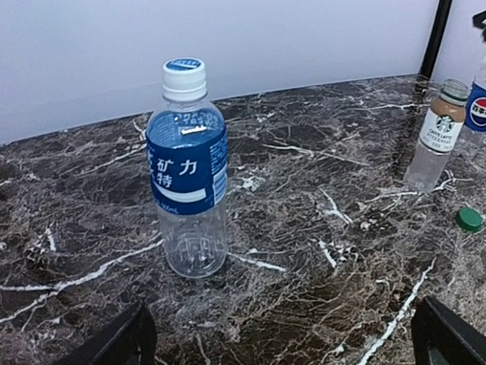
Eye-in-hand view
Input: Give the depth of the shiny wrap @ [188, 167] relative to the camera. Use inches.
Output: The camera is 8.9 in from the shiny wrap @ [188, 167].
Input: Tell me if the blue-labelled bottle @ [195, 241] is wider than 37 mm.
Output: yes
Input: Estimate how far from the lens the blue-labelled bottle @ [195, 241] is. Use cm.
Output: Maybe 27.3 cm.
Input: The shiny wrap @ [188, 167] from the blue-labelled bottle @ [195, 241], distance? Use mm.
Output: The distance is about 83 mm.
